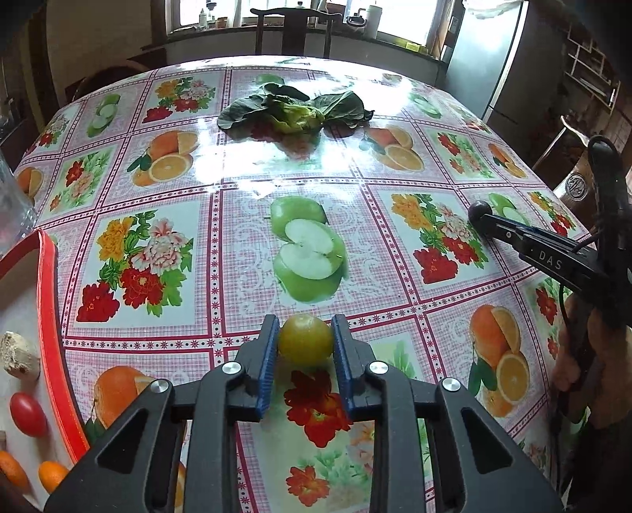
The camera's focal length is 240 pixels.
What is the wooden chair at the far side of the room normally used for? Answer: Sitting on
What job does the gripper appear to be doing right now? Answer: Picking up a small round fruit
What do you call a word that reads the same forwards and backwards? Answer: A palindrome
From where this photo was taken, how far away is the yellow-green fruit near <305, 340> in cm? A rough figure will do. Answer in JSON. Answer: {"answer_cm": 11}
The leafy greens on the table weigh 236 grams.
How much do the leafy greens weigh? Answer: The leafy greens weigh 236 grams.
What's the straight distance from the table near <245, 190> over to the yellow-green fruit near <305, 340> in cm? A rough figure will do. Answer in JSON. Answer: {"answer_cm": 13}
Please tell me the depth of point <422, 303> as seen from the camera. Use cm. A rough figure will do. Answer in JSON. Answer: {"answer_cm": 15}
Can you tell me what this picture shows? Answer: A black two-jawed gripper is closing around a small yellow-green fruit on a table with a fruit-and-flower patterned cloth, with leafy greens further back and a red-rimmed tray of produce on the left.
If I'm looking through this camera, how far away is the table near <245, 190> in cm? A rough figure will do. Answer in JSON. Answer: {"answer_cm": 19}
